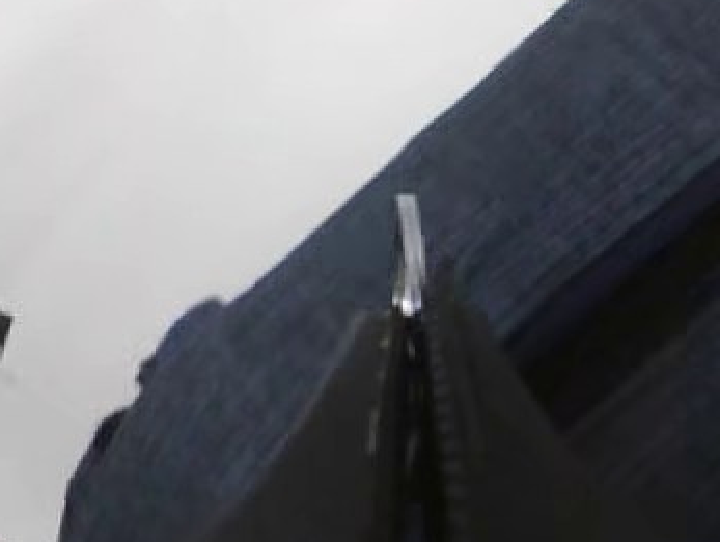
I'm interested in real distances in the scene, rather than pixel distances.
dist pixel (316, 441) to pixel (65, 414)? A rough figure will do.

37 cm

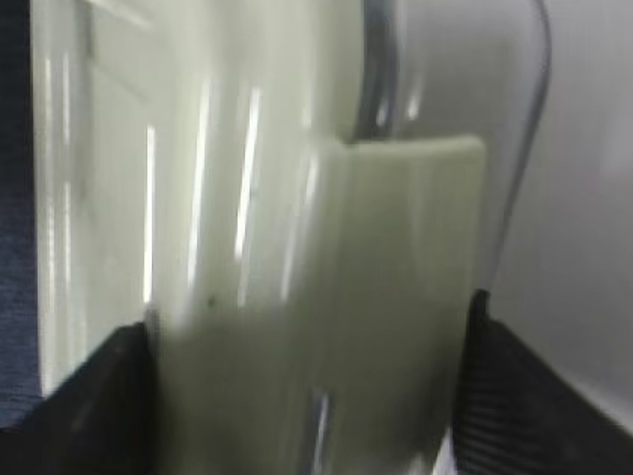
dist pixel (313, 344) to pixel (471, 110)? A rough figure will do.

6 cm

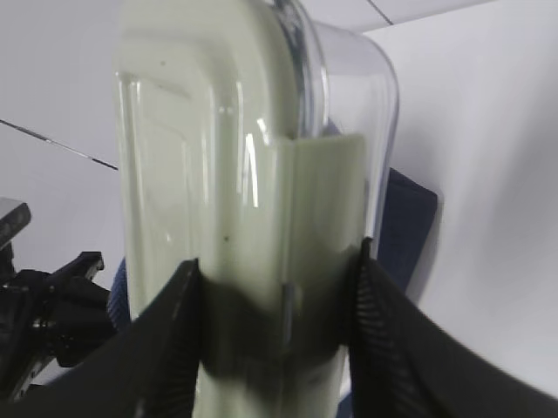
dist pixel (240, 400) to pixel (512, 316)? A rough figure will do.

27 cm

